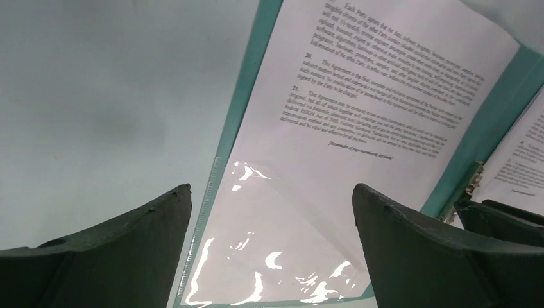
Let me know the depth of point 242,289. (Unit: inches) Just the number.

10.1

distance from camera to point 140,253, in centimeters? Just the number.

9.2

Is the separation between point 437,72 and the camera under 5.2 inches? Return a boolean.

false

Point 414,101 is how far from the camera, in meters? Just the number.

0.216

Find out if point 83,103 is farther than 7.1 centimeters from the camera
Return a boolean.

true

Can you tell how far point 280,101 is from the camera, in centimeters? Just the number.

18.1

